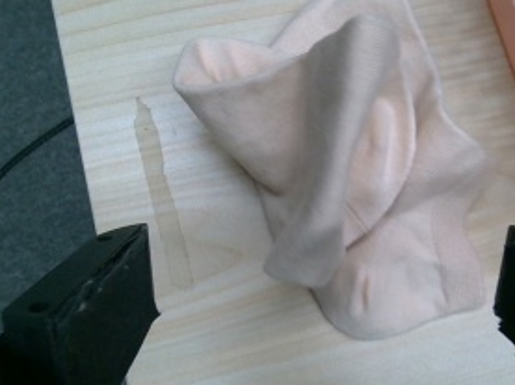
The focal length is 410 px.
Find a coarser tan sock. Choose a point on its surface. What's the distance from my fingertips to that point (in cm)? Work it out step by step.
Where the fingertips would meet: pixel (322, 250), depth ≈ 11.4 cm
Coarser tan sock: pixel (382, 220), depth ≈ 18.4 cm
Forward = object depth - fingertip depth = 18.4 - 11.4 = 7.0 cm
Right of the fingertips ≈ 3.3 cm
Down from the fingertips ≈ -0.9 cm
Distance = sqrt(forward^2 + right^2 + down^2) = sqrt(7.0^2 + 3.3^2 + (-0.9)^2) = 7.8 cm
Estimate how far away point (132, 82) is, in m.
0.19
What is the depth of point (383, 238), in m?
0.18
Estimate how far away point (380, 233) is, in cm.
18.3
